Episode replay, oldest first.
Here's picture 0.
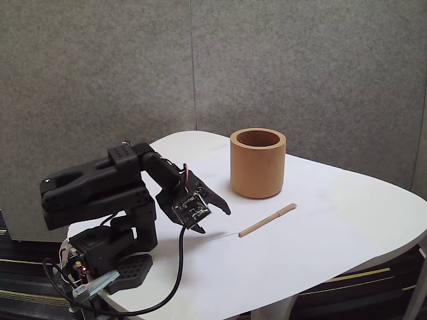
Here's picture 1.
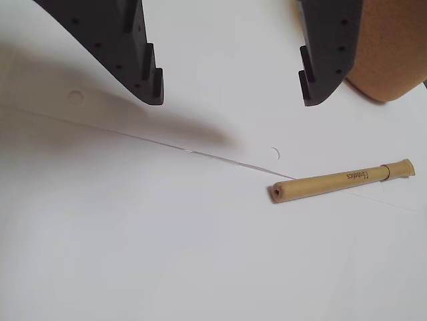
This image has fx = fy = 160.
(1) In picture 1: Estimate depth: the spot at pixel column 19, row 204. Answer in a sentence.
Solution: The spot at pixel column 19, row 204 appears at a camera distance of 122 mm.
